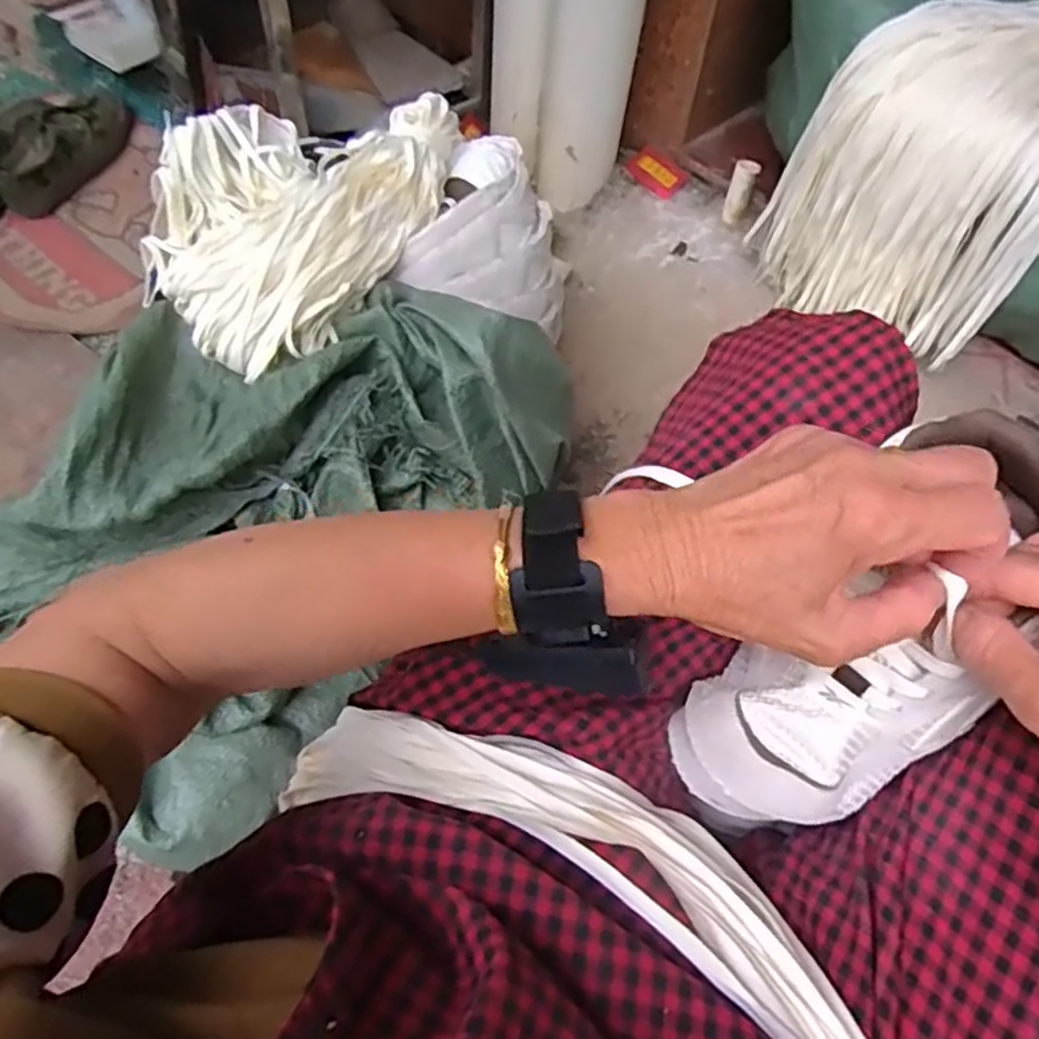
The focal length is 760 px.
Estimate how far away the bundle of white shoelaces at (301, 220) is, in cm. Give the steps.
Edge pixels: (151, 196), (443, 196)
Actual size ≈ 28.6 cm
Apparent size = 443 - 151 = 292 px
Depth = focal length × actual size / apparent size = 760 × 28.6 / 292 = 74.4 cm
